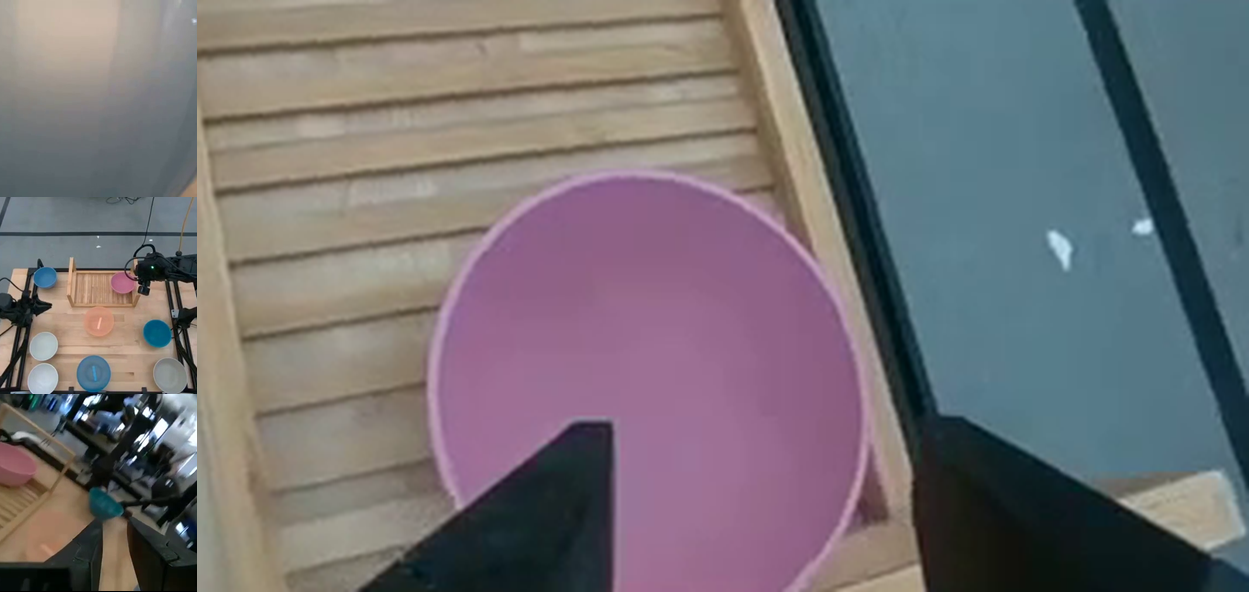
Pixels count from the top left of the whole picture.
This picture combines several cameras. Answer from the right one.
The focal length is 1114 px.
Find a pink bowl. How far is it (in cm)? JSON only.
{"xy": [649, 390], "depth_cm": 41.1}
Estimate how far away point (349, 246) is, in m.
0.40
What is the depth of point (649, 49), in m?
0.46
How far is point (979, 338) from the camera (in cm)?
150.4
